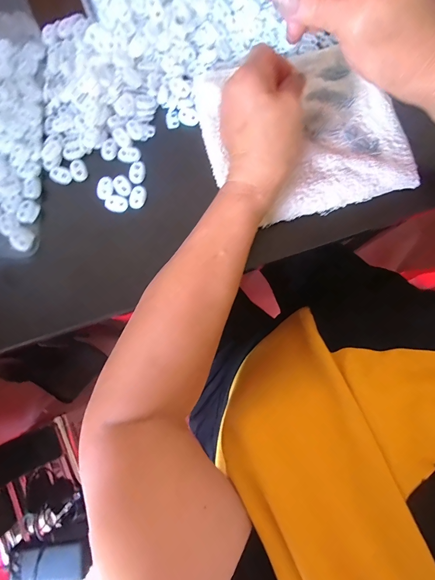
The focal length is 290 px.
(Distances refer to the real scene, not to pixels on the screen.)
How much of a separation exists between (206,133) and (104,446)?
0.296m

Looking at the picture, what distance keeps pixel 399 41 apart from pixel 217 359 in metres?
0.395

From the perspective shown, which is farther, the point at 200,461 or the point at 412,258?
the point at 412,258

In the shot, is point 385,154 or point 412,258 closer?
point 385,154

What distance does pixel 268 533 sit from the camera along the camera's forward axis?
15.3 centimetres

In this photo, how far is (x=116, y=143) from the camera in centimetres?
30.9

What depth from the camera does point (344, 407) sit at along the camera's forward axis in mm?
195

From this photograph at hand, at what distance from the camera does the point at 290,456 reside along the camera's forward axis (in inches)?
7.19

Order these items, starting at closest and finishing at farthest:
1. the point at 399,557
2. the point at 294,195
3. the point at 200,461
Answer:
the point at 399,557 → the point at 200,461 → the point at 294,195

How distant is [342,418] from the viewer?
18.8 cm

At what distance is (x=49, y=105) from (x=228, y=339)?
37.2 cm

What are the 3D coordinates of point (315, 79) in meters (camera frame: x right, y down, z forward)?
(0.105, -0.226, 0.315)

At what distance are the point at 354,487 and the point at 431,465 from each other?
0.137ft

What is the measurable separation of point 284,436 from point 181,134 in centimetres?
30.2

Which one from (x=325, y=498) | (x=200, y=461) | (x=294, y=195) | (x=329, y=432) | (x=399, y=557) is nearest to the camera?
(x=399, y=557)

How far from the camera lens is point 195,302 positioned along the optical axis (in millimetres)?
230

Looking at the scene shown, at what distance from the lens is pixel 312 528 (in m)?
0.141

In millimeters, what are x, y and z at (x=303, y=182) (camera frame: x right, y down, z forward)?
(84, -105, 287)

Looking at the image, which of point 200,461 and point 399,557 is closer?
point 399,557

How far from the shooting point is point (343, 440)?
17.6 cm

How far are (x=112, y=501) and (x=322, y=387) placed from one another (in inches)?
6.18

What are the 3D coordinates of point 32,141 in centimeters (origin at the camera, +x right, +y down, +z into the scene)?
(-19.2, -15.4, 30.3)

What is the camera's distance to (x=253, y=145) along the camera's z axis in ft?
0.750
